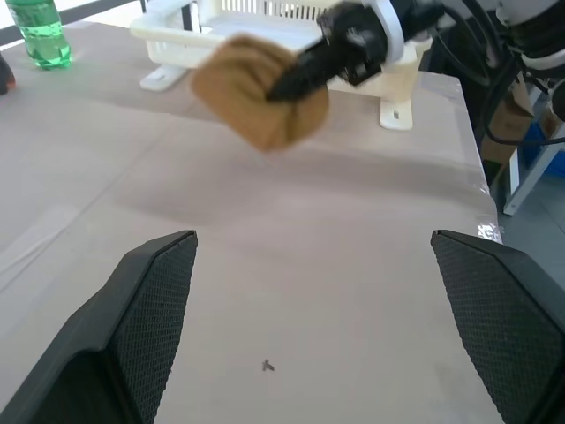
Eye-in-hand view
Operator: What is the distance between the camera and pixel (30, 316)? Report lengths in centimeters.
Robot: 24.7 cm.
Operator: How far back from the lens is pixel (533, 36)? Report lengths in centimeters.
Robot: 29.0 cm.
Operator: What's the camera depth reading for pixel (139, 405)? Report lengths in centimeters.
Robot: 6.4 cm.
Operator: As seen in the photo, which lies farther from the camera: pixel (167, 223) or pixel (484, 363)?
Robot: Pixel (167, 223).
Operator: Say the depth of pixel (234, 228). Report lengths in centimeters.
Robot: 31.3 cm.
Operator: What's the z-distance of pixel (404, 98) from the camera? Report lengths in centimeters.
Robot: 48.8 cm.
